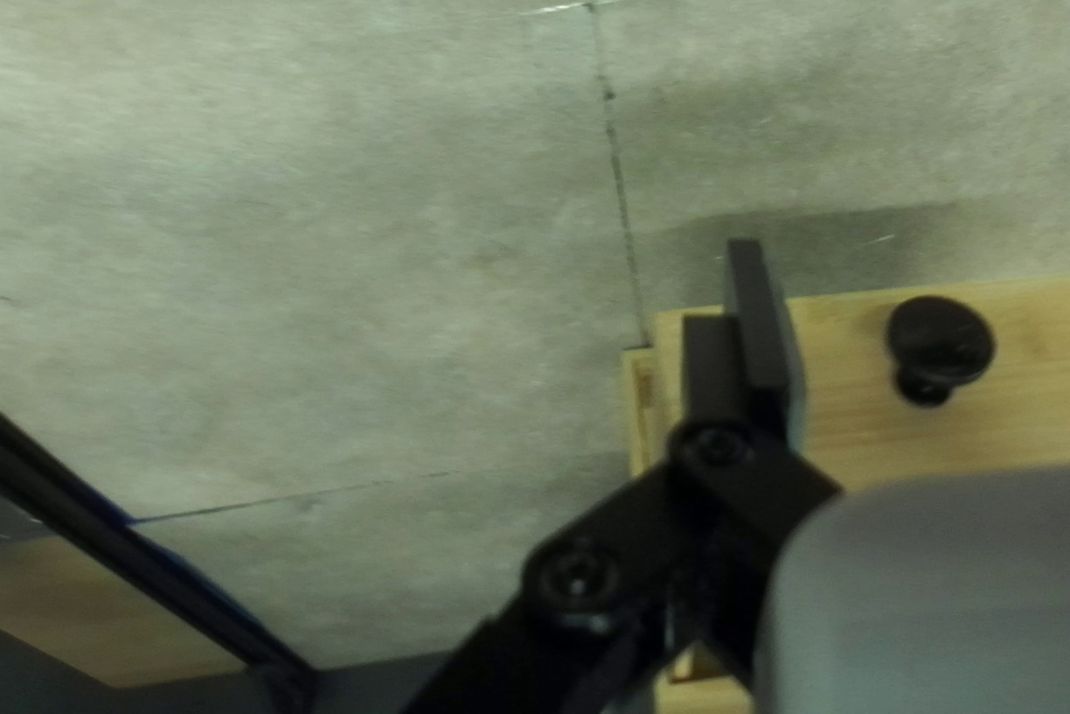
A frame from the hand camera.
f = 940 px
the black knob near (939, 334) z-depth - 27 cm
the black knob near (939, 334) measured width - 3 cm
